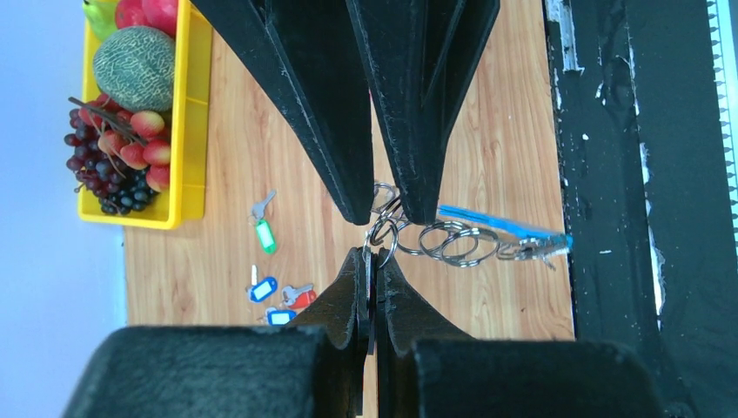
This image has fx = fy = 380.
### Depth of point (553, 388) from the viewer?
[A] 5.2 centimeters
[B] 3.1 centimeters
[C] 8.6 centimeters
[B] 3.1 centimeters

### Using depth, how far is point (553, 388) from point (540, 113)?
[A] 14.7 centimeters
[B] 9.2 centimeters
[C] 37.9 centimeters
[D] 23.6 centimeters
[C] 37.9 centimeters

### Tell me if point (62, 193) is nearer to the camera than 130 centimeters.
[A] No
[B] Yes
[B] Yes

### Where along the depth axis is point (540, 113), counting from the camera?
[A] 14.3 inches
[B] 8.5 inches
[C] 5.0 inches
[A] 14.3 inches

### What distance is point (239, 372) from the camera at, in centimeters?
3.1 centimeters.

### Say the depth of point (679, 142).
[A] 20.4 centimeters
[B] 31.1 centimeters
[B] 31.1 centimeters

